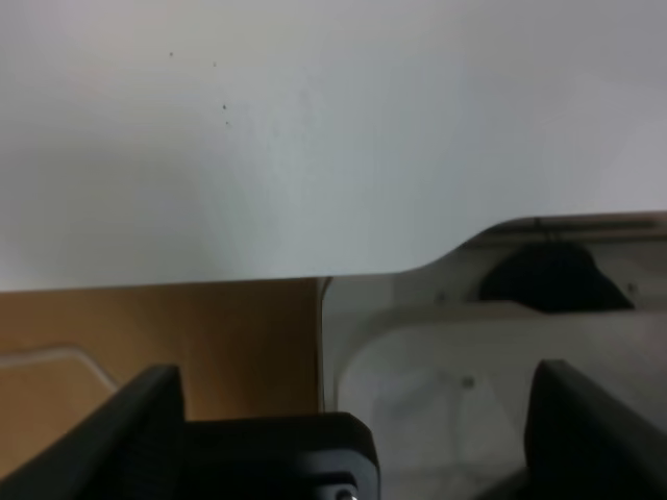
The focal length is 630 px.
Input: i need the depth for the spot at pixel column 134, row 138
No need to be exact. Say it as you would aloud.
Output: Twenty-six centimetres.
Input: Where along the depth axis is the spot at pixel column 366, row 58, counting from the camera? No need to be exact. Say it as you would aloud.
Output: Twenty-six centimetres.
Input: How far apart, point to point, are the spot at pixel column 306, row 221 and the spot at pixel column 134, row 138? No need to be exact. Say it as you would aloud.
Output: Eight centimetres.
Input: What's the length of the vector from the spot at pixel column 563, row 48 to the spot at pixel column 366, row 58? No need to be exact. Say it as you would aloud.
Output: Eight centimetres.
